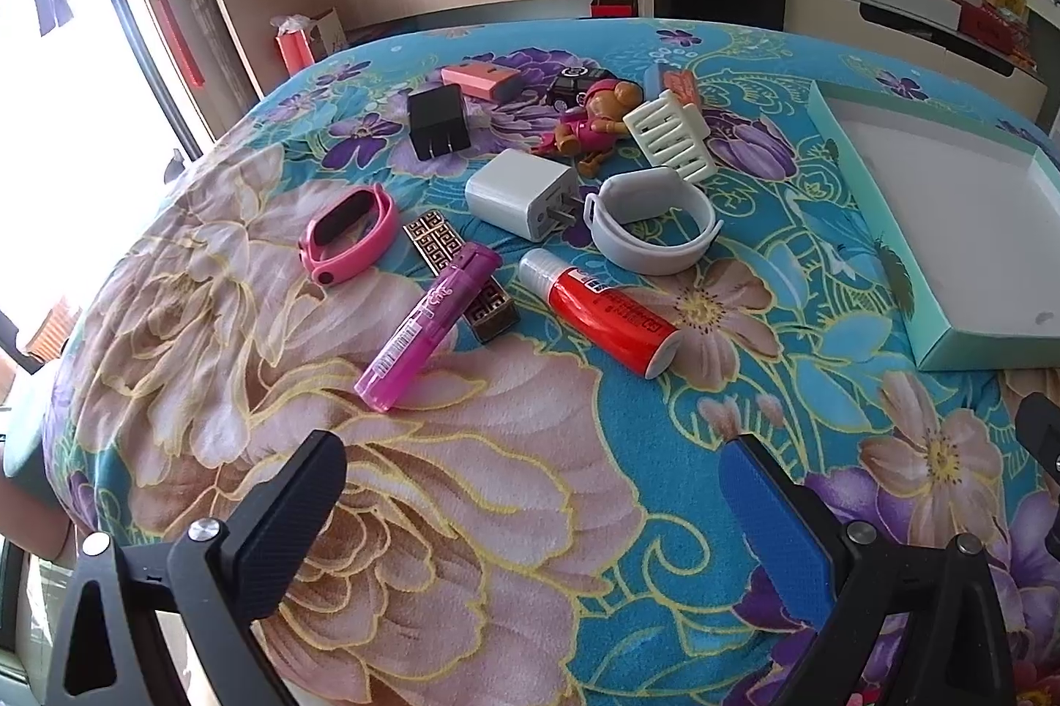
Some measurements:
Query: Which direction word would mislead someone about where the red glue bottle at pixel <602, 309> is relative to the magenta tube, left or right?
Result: Left.
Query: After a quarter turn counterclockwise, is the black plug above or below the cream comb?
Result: Below.
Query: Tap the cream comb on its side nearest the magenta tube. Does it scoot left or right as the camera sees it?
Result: Right.
